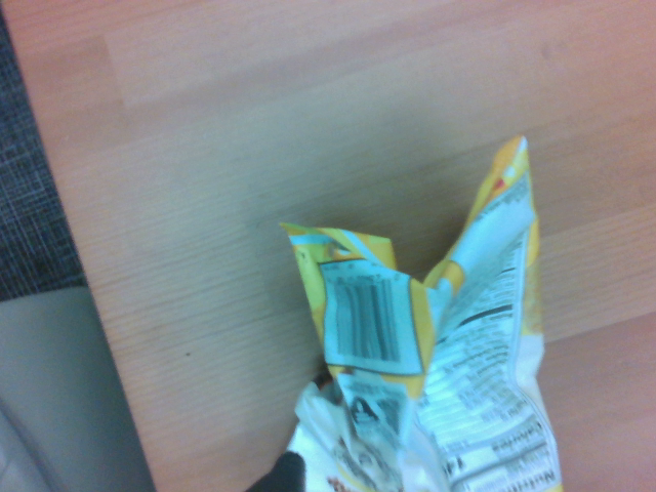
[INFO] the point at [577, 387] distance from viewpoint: 248 millimetres
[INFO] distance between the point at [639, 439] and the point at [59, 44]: 274 millimetres
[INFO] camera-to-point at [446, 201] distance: 244 millimetres
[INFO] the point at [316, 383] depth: 230 millimetres
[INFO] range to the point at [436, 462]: 212 millimetres
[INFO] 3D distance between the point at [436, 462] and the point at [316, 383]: 50 millimetres
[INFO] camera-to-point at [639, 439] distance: 249 millimetres
